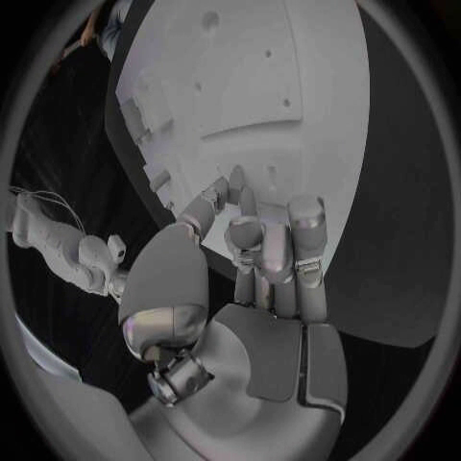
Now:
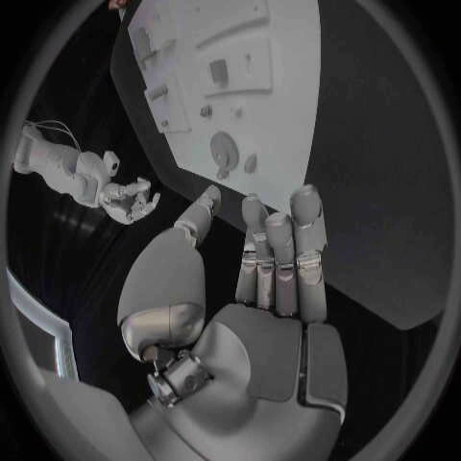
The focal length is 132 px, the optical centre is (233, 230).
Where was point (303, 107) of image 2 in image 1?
[334, 218]
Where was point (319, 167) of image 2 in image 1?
[341, 262]
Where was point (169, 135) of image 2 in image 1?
[175, 211]
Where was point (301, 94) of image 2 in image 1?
[332, 206]
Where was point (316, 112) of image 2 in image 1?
[345, 221]
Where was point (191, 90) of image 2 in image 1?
[198, 180]
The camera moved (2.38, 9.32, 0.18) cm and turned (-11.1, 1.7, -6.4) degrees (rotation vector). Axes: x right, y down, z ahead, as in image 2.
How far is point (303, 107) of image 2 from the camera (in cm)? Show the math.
Same point in image 1: (334, 218)
Lens distortion: too large to triangulate
Depth ≈ 11.4 cm
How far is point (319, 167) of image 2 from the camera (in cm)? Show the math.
Same point in image 1: (341, 262)
Lens distortion: too large to triangulate
Depth ≈ 15.4 cm
